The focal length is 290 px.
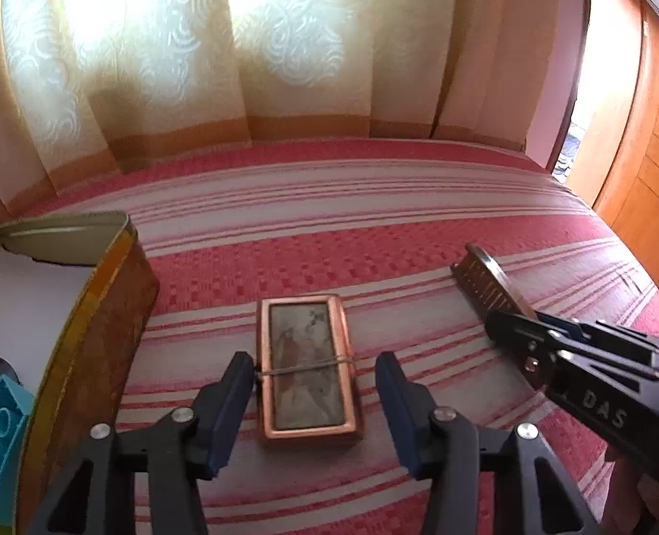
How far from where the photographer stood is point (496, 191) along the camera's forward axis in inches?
11.84

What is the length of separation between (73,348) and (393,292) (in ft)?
0.55

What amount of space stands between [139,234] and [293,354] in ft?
0.54

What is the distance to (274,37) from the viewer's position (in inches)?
9.05

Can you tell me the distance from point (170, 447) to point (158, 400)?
6.9 centimetres

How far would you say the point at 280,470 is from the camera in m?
0.10

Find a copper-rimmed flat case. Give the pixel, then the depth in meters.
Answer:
(307, 369), 0.115 meters

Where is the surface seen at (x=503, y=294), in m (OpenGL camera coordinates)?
(0.103, -0.015, -0.149)

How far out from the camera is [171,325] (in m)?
0.14

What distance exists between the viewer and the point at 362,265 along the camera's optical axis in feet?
0.61

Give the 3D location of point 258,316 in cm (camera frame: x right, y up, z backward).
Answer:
(-3.4, -2.3, -13.3)

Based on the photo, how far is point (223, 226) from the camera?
20.4 centimetres

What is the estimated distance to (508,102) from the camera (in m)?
0.36

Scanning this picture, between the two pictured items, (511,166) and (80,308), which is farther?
(511,166)

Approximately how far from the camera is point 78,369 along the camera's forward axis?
77 mm

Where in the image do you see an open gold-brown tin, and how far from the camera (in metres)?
[98, 321], 0.095 metres

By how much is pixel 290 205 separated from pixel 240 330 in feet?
0.39

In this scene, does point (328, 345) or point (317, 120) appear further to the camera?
point (317, 120)

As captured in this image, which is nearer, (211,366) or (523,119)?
(211,366)

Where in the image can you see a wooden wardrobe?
(646, 188)
